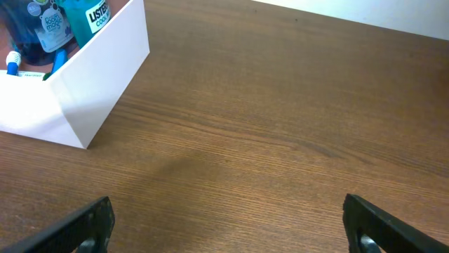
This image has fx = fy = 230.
### Looking at the image, how far left or right of the fingertips is the teal mouthwash bottle at (88, 13)?
a: right 14.0 cm
b: left 14.0 cm
b

### how far do the fingers have to go forward to get to the teal mouthwash bottle at (88, 13)
a: 8.9 cm
b: 18.7 cm
b

